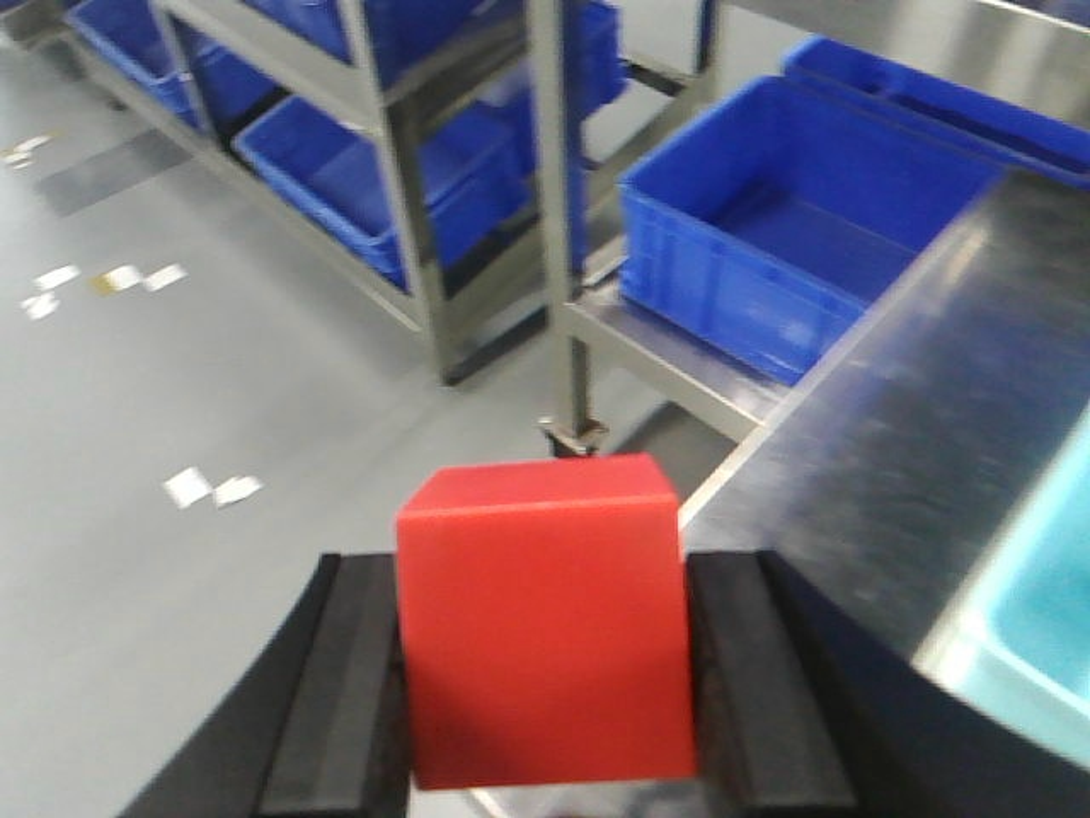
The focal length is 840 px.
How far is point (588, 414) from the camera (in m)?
1.242
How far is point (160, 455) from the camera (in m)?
1.410
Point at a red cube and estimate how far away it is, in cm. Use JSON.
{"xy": [542, 578], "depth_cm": 10.2}
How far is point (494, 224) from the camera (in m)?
1.444
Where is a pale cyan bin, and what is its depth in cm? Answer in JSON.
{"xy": [990, 651], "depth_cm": 25.7}
